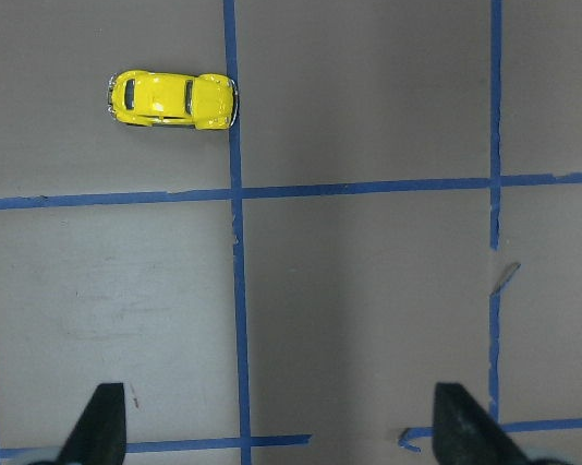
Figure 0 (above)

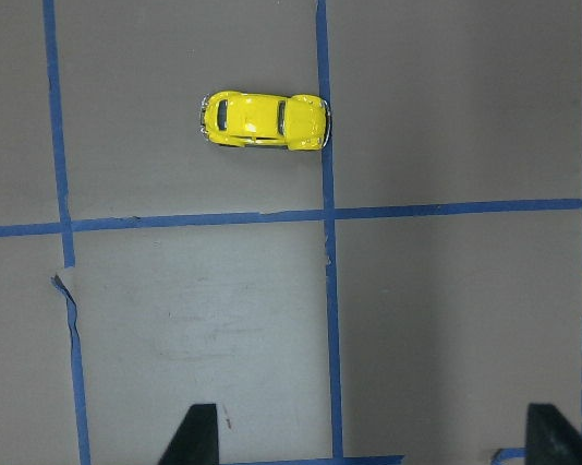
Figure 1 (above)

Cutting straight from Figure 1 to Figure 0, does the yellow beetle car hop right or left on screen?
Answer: Left
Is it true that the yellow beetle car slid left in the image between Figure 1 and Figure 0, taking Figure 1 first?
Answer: Yes
